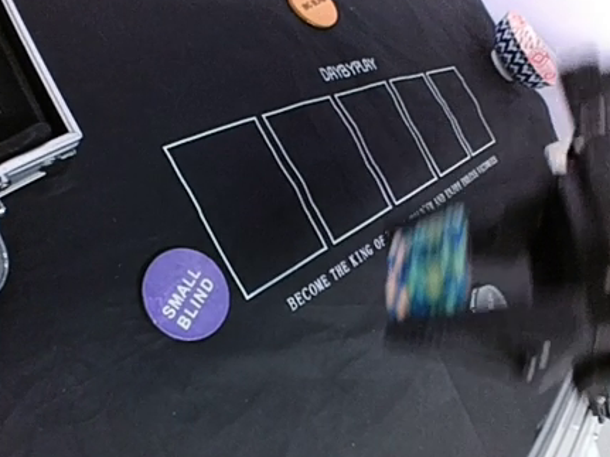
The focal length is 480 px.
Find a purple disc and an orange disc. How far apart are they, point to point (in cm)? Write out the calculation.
Purple disc: at (186, 287), depth ≈ 23.8 cm
Orange disc: at (310, 3), depth ≈ 36.0 cm
Offset in the image plane ≈ 24.0 cm
Depth offset = 36.0 - 23.8 = 12.2 cm
Total distance = √(offset in the image plane² + depth offset²) = √(24.0² + 12.2²) = 26.9 cm
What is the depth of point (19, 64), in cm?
19.0
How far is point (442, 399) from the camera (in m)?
0.328
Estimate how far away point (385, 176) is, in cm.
35.4
